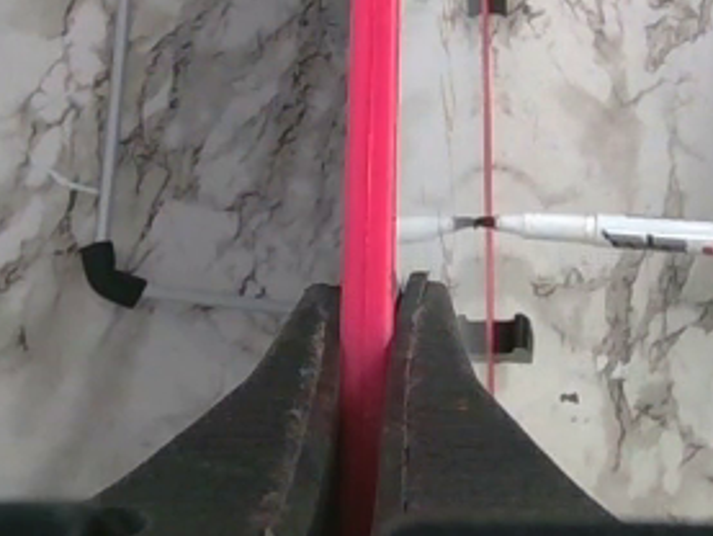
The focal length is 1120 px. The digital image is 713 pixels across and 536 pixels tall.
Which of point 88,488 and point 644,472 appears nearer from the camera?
point 88,488

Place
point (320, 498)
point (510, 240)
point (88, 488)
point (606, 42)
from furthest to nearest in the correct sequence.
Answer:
point (606, 42) > point (510, 240) > point (88, 488) > point (320, 498)

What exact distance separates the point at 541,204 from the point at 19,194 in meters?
0.224

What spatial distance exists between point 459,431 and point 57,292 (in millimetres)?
299

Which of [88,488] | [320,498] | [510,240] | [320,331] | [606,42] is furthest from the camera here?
[606,42]

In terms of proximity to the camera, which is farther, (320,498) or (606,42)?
(606,42)

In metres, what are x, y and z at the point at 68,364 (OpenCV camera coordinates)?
(-0.092, 0.030, 0.369)

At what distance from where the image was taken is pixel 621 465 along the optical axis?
46.9 centimetres

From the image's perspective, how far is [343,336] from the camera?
0.394 feet

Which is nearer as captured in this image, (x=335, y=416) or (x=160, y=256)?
(x=335, y=416)

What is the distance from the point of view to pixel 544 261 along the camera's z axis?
0.480 m

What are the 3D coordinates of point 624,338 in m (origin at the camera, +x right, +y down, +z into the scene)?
(0.119, 0.031, 0.491)

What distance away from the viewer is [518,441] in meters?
0.092

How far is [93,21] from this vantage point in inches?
16.00

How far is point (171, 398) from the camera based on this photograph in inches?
15.07

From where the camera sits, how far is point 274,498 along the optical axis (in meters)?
0.080

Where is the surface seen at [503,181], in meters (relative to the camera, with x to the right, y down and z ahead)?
(0.064, -0.038, 0.481)

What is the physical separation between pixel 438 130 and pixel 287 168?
7.7cm

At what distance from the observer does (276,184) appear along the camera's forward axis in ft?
1.392

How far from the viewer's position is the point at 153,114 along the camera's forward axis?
0.408 meters

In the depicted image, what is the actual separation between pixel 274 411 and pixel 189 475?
0.015 metres

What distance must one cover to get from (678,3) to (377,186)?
50.0 centimetres

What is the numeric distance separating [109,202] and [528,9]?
0.773ft
